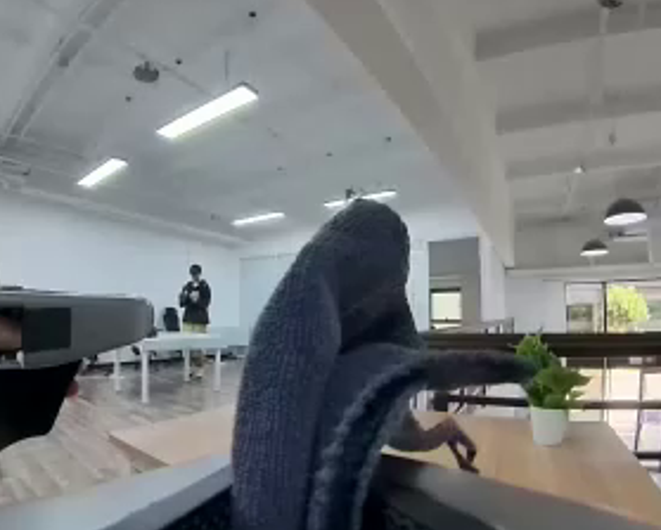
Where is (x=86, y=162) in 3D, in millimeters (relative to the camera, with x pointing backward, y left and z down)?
(-4761, 3764, -1648)

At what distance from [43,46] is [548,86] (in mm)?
5176

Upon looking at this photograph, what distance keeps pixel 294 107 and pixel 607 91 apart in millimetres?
3699

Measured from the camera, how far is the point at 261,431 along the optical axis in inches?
2.93

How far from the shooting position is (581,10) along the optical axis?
2547 mm

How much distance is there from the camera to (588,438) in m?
0.78

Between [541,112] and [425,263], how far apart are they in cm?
280.3

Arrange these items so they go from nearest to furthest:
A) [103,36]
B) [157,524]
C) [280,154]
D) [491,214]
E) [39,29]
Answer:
[157,524] < [39,29] < [103,36] < [491,214] < [280,154]

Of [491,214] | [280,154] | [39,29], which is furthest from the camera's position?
[280,154]

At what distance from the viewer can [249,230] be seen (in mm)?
6675

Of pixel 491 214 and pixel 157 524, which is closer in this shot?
pixel 157 524

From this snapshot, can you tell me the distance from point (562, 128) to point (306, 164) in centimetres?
372.3

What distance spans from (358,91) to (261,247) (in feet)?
11.62

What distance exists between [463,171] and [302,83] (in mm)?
2173

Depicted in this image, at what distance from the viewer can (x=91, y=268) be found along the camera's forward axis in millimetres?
5104

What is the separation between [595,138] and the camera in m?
4.25

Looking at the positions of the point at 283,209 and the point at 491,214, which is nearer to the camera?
the point at 491,214

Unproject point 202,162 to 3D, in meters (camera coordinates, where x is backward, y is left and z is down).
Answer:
(-5.277, 1.972, -1.626)

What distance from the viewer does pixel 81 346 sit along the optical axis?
0.468 ft

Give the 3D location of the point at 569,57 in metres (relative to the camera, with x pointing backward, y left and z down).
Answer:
(-3.069, -2.459, -2.090)

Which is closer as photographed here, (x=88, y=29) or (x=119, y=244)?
(x=88, y=29)

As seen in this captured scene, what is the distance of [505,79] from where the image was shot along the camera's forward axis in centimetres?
355.0

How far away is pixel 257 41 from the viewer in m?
3.08
